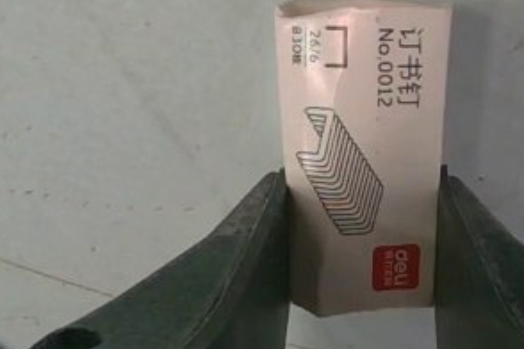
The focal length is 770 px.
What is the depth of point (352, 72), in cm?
12.5
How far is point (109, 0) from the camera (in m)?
0.143
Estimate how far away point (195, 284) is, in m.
0.090
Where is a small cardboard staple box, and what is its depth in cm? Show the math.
Location: (364, 48)
Edges: (363, 2), (363, 308)
Size in the image = 308 - 2 = 306 px
True size: about 5.4 cm
Distance = focal length * true size / size in the image = 770 * 5.4 / 306 = 13.6 cm
